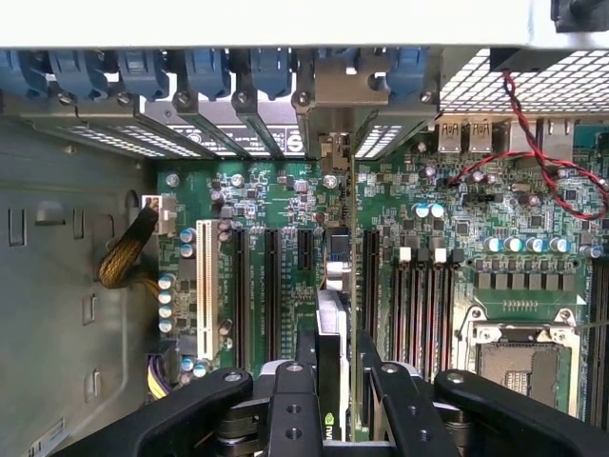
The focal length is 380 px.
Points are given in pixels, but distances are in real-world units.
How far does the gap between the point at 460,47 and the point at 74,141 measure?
163 millimetres

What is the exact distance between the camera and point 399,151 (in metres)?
0.233

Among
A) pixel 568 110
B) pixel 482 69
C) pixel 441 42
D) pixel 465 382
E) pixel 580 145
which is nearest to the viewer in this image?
pixel 441 42

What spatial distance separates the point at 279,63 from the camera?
113 mm

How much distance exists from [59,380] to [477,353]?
0.230 m

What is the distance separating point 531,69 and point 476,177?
0.123 metres

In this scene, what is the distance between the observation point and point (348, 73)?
0.395ft

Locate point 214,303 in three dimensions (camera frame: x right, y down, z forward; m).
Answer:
(-0.056, 0.044, 0.235)

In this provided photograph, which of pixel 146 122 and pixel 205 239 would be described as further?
pixel 205 239

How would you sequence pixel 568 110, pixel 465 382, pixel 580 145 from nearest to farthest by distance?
pixel 465 382 < pixel 568 110 < pixel 580 145

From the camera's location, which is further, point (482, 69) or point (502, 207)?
point (502, 207)

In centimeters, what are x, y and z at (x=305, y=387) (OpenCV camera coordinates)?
(0.1, 4.1, 9.8)

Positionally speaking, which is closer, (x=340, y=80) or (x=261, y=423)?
(x=261, y=423)

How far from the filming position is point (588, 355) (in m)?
0.236

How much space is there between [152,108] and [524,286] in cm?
22.8

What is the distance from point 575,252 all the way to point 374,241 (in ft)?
0.417

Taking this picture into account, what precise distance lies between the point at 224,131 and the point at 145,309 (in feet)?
0.459

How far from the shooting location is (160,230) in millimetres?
220

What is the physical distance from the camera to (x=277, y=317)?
240 mm

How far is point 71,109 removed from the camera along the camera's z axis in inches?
5.01

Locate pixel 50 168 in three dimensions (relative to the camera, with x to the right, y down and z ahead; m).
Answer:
(-0.106, -0.027, 0.155)

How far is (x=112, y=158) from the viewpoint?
0.664 feet

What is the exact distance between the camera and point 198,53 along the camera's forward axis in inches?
4.32
